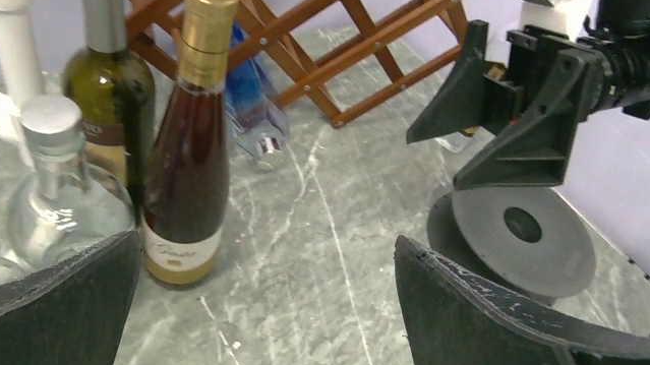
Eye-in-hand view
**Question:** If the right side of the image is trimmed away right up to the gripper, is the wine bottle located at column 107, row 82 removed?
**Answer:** no

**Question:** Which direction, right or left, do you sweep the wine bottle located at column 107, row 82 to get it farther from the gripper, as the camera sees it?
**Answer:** left

